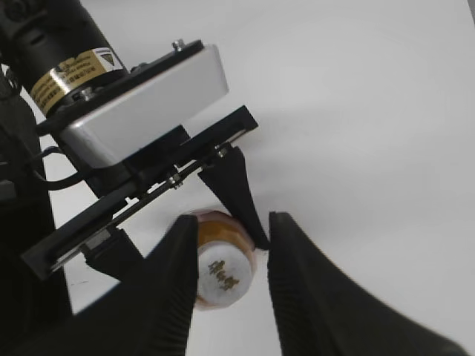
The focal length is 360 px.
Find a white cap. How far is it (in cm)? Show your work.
Location: (225, 279)
Opposite edges: (224, 306), (226, 242)
Size in the image = √((226 - 224)² + (306 - 242)²) = 64 px
Physical size ≈ 3.0 cm
Distance from the camera = focal length × physical size / size in the image = 360 × 3.0 / 64 = 16.9 cm
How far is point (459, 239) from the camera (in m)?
0.42
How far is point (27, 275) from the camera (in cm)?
45.2
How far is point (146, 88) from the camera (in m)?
0.14
